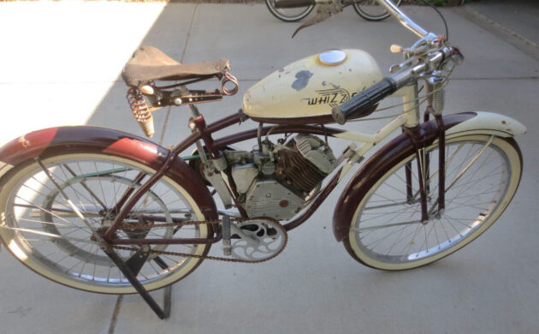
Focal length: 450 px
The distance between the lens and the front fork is 1.5 meters.
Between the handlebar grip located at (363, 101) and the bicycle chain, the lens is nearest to the handlebar grip.
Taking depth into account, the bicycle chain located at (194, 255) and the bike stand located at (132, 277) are 0.2 meters apart.
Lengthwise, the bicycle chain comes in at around 0.6 meters.
